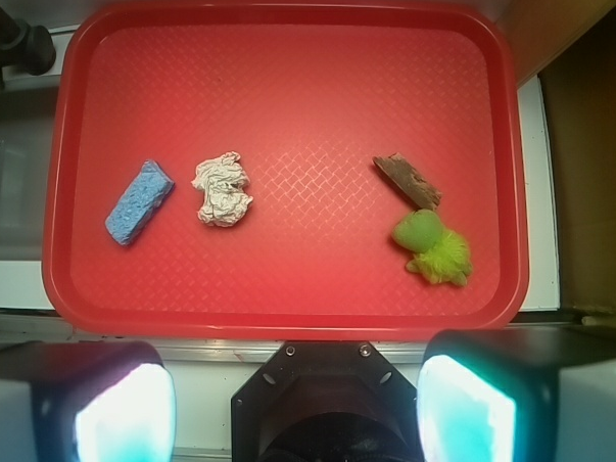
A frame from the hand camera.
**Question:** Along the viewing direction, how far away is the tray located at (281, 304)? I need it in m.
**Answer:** 0.290 m

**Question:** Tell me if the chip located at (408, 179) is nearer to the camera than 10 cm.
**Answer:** no

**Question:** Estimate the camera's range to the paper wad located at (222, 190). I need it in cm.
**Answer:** 27.8 cm

